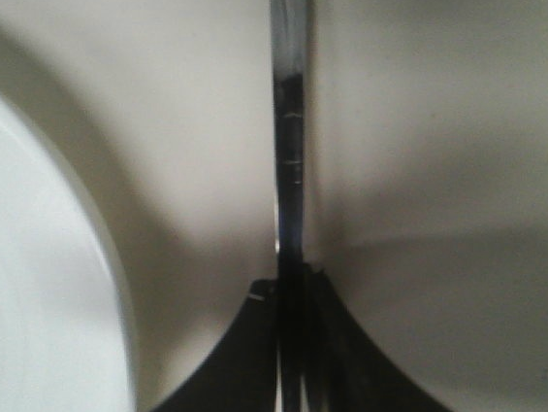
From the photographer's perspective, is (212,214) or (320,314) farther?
(212,214)

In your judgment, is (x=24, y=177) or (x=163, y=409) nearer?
(x=163, y=409)

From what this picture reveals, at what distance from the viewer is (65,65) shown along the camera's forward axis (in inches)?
4.83

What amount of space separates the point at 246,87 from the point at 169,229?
0.140 feet

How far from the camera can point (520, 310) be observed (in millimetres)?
120

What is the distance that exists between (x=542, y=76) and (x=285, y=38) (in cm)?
6.0

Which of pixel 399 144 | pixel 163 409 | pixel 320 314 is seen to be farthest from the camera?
pixel 399 144

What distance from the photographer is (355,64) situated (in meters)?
0.114

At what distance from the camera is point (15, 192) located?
0.127 metres

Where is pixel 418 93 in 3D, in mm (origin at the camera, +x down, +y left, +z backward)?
(-27, -35, -113)

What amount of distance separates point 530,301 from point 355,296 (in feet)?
0.140

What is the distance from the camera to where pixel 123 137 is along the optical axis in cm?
12.5

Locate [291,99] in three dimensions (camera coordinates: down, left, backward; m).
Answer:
(-0.026, -0.004, -0.116)

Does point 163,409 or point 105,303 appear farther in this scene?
point 105,303

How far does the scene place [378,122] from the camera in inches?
4.56

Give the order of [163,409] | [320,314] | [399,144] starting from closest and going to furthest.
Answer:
[163,409] < [320,314] < [399,144]

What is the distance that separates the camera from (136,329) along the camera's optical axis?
13.2cm

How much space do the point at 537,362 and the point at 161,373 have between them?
9.9 centimetres

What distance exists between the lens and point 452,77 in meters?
0.111

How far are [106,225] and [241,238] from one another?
0.036 m

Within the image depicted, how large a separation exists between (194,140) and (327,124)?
34mm

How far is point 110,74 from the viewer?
4.80 inches

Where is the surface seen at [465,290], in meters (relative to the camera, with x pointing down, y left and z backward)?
(0.021, -0.048, -0.121)
